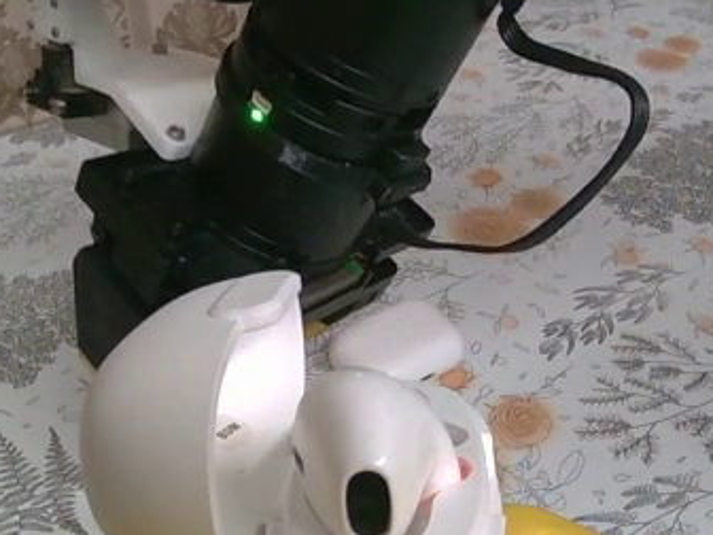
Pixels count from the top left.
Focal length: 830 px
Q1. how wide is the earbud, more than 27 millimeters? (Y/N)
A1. N

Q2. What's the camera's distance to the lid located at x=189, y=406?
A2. 64 millimeters

